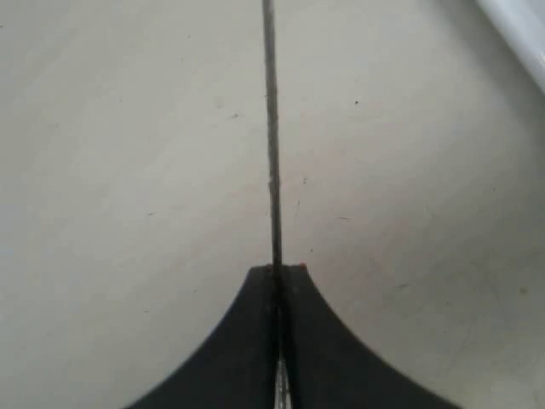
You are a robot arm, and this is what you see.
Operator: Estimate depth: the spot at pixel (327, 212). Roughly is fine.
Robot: 23 centimeters
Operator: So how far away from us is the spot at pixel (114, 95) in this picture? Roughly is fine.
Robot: 29 centimeters
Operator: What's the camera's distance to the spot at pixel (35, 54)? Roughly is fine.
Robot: 31 centimeters
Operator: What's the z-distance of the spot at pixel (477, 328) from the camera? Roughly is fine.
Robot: 20 centimeters
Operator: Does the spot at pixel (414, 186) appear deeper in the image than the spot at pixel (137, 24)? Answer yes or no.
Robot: no
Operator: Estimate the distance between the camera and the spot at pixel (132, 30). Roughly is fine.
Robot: 29 centimeters
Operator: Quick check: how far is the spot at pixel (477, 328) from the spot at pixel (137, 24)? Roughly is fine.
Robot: 27 centimeters
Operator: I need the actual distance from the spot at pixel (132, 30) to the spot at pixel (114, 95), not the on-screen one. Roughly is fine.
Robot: 5 centimeters
